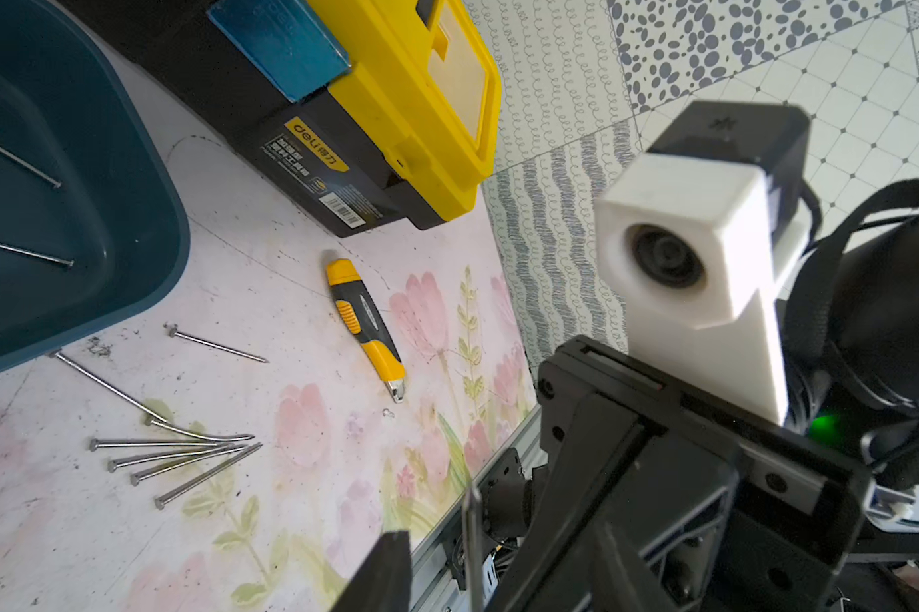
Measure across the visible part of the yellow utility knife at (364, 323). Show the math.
Actual size ≈ 15.7 cm
Endpoints: (331, 260), (403, 396)
Size in the image = √((403 − 331)² + (396 − 260)²) = 154 px
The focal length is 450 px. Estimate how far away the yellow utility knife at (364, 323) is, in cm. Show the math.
Distance from the camera = focal length × actual size ÷ size in the image = 450 × 15.7 ÷ 154 = 45.9 cm
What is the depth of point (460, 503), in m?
0.548
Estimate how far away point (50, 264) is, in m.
0.256
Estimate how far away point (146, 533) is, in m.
0.275
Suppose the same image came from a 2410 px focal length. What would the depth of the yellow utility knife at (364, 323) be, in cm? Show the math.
Distance from the camera = focal length × actual size ÷ size in the image = 2410 × 15.7 ÷ 154 = 245.7 cm
